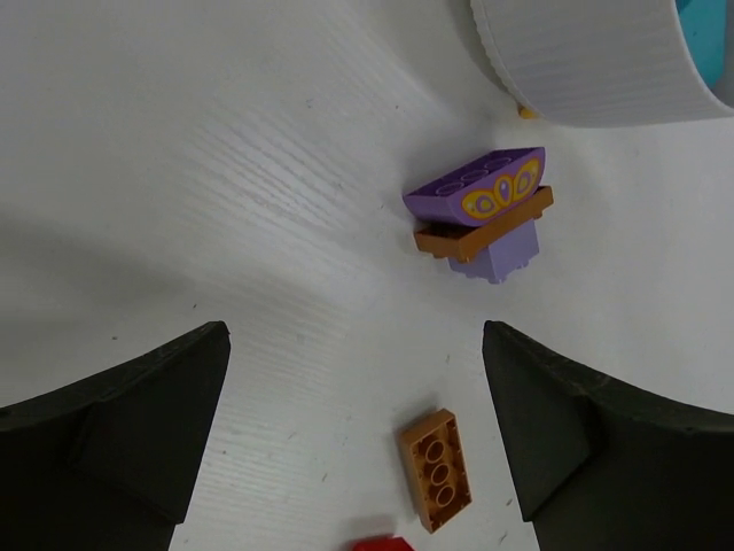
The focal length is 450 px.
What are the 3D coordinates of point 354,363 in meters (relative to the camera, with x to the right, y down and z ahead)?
(-0.007, 0.039, 0.213)

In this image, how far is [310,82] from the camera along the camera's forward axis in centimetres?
17.7

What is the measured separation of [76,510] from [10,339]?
0.317ft

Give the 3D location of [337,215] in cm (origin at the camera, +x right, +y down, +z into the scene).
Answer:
(-1.4, -2.9, 19.4)

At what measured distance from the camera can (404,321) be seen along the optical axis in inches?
8.83

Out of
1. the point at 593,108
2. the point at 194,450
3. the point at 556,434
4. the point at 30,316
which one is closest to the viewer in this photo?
the point at 556,434

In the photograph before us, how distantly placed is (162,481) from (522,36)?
19.5cm

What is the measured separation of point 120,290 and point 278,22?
0.11m

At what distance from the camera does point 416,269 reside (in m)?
0.22

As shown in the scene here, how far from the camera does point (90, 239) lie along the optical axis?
0.486 feet

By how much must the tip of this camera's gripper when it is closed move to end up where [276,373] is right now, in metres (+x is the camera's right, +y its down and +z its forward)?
(-0.034, 0.023, 0.044)

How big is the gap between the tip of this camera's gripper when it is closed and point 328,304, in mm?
52

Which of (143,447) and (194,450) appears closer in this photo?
(143,447)

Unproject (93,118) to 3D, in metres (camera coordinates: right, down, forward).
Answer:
(-0.089, -0.052, 0.142)

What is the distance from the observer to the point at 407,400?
0.771 feet

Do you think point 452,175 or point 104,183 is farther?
point 452,175

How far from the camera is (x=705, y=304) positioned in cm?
40.7

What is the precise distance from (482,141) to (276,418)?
0.550 feet

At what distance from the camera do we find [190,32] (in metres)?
0.15

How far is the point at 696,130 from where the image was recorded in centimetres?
34.0

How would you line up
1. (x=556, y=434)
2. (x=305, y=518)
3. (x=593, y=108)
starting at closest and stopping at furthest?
(x=556, y=434)
(x=593, y=108)
(x=305, y=518)

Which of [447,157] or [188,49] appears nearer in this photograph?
[188,49]

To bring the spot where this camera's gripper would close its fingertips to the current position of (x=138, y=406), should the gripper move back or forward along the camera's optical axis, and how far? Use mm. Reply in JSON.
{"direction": "back", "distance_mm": 57}

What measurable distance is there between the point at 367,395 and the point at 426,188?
103mm

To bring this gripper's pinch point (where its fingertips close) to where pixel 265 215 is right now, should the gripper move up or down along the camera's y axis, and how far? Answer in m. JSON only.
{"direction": "up", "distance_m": 0.043}

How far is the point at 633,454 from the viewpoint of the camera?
6.3 cm

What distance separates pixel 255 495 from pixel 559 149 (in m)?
0.24
